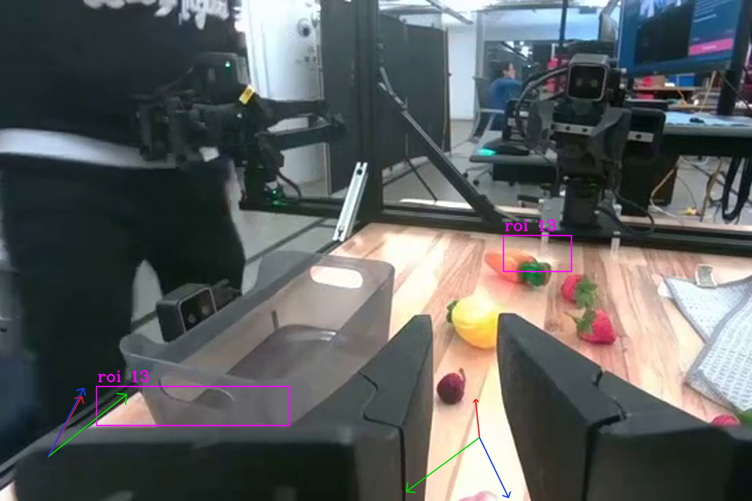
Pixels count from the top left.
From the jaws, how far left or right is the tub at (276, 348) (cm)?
left 15.2cm
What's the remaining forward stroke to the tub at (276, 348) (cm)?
28.2cm
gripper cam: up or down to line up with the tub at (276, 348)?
down
